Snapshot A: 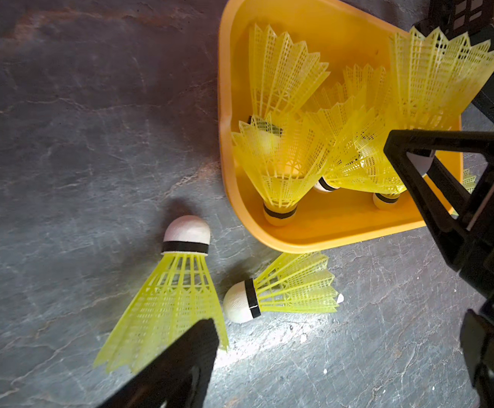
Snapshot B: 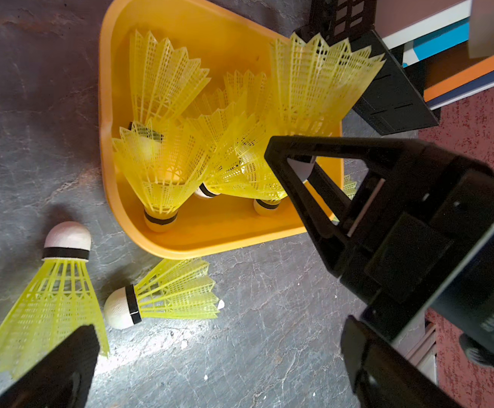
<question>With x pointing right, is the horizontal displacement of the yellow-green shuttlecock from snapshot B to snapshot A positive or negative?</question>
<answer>positive</answer>
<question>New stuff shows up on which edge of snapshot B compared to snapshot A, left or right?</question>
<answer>right</answer>
